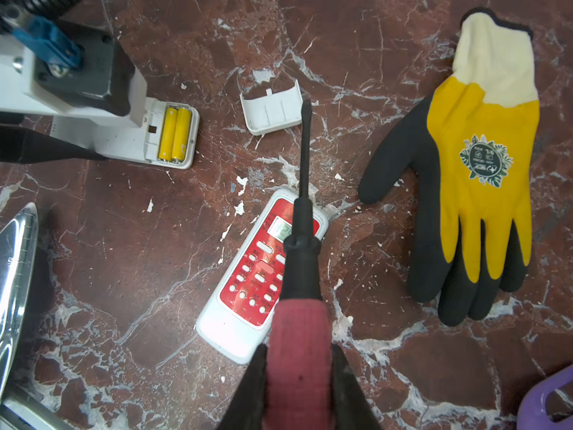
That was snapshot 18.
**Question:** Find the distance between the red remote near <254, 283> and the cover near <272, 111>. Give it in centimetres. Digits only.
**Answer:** 14.8

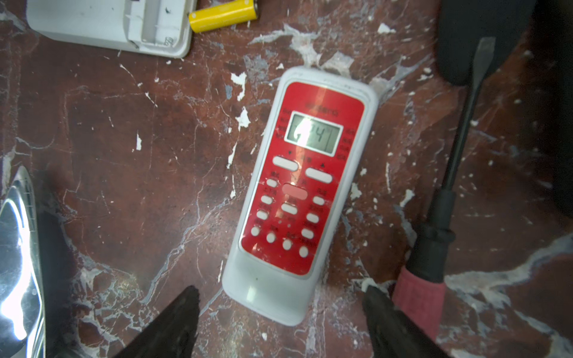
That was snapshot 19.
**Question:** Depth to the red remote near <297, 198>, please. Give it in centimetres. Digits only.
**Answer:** 11.1

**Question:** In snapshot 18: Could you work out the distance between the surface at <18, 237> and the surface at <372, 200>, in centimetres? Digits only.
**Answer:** 30.4

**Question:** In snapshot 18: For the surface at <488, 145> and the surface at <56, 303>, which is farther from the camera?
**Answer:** surface at <56, 303>

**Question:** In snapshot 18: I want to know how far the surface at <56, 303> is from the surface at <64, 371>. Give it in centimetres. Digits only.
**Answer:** 5.5

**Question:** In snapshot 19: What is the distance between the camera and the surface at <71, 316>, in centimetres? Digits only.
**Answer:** 17.1

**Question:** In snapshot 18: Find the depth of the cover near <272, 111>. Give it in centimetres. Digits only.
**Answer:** 23.1

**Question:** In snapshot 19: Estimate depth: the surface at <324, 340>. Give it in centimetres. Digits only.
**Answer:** 12.9

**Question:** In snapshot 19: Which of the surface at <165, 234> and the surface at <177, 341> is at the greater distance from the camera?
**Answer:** surface at <165, 234>

